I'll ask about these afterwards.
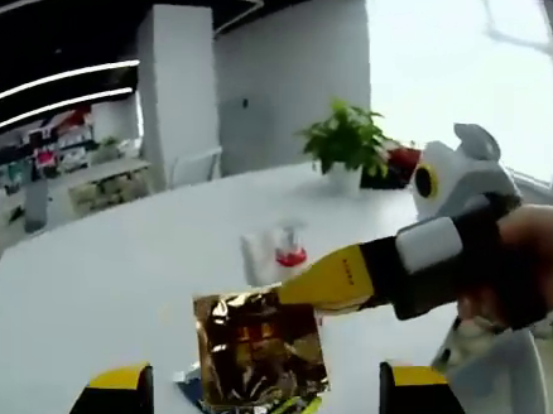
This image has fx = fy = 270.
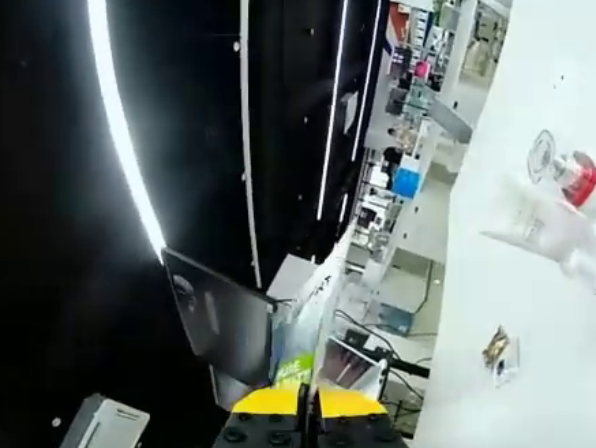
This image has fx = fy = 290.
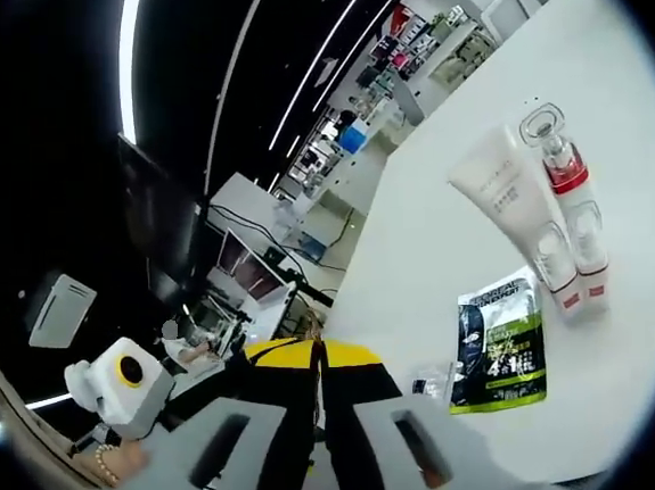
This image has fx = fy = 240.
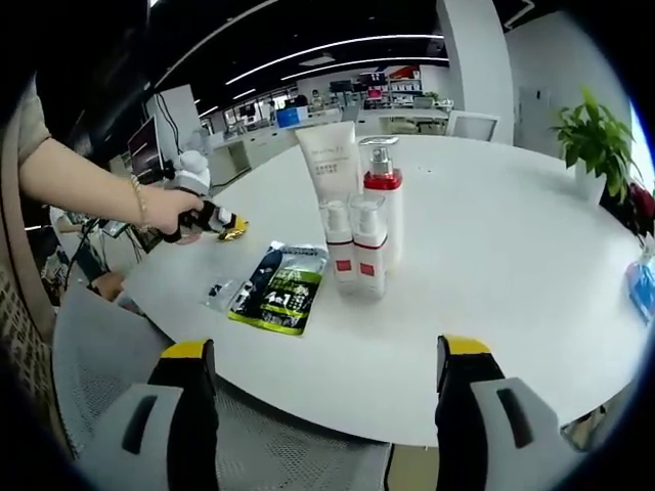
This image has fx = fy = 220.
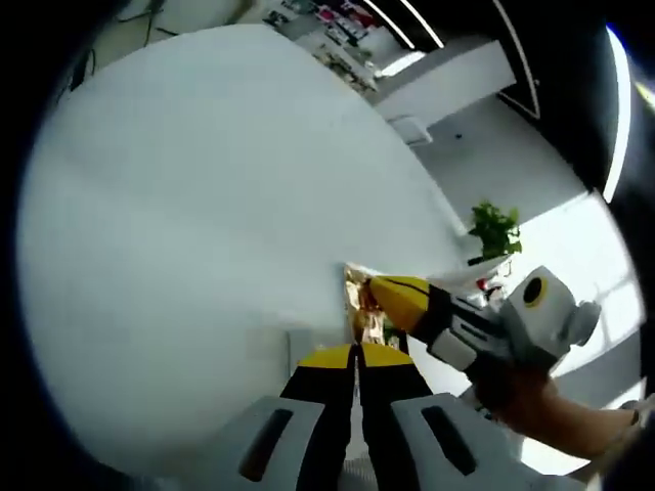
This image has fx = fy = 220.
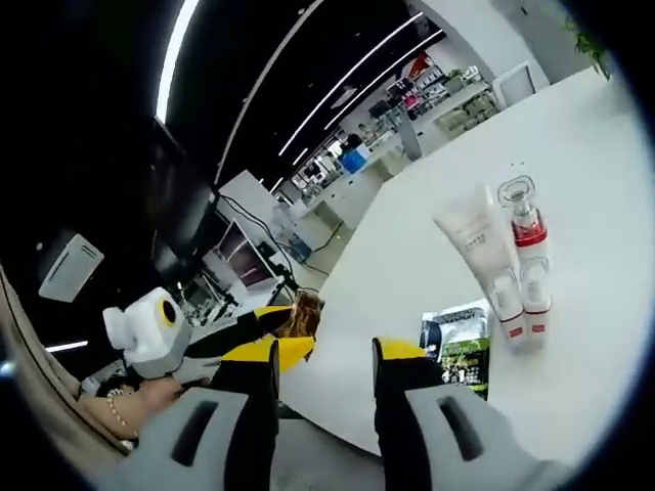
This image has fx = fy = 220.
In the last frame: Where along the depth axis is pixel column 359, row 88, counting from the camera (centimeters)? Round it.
443 centimetres from the camera.
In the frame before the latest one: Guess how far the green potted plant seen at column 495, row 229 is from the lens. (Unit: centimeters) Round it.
I'd estimate 88 centimetres.
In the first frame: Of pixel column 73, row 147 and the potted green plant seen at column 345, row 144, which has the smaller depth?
The potted green plant seen at column 345, row 144 is closer to the camera.
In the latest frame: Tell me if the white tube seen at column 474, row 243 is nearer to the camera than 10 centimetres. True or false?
false
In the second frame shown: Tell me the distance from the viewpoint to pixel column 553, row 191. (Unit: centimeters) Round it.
Depth: 16 centimetres.
